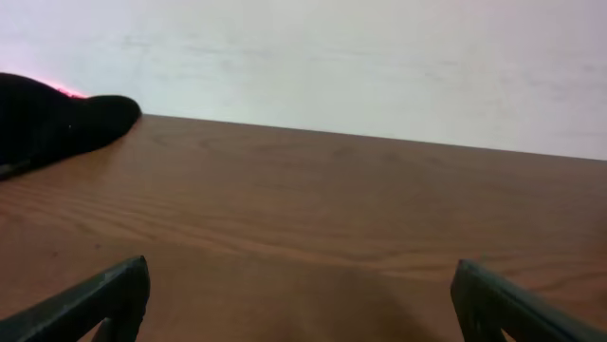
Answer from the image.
Of the pair point (579, 136) and point (223, 205), the one farther out is point (579, 136).
Of point (197, 72) and point (35, 282), the one nearer the lens is point (35, 282).
The 3D distance between point (223, 205) and point (579, 136) comes to sixty-four centimetres.
